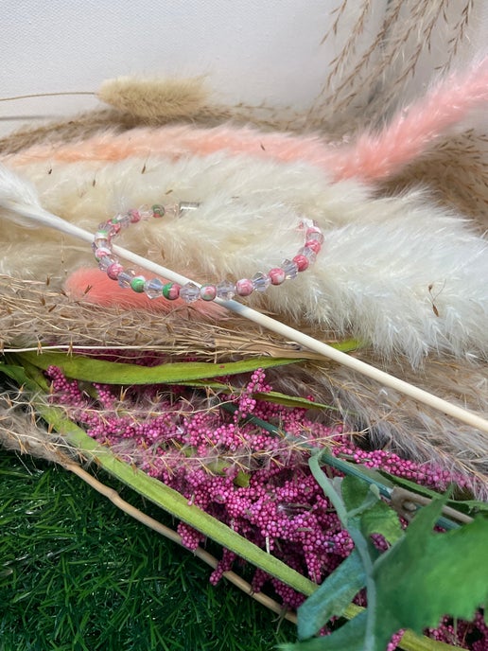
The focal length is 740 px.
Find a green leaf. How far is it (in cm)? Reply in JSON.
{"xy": [144, 373], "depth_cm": 21.1}
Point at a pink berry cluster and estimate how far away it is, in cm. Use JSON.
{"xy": [240, 469], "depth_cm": 19.9}
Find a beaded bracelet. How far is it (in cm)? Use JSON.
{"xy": [190, 287], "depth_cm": 20.5}
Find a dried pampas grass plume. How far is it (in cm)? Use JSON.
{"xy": [155, 96], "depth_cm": 26.0}
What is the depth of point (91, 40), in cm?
25.6
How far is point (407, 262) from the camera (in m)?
0.203
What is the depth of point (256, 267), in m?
0.212
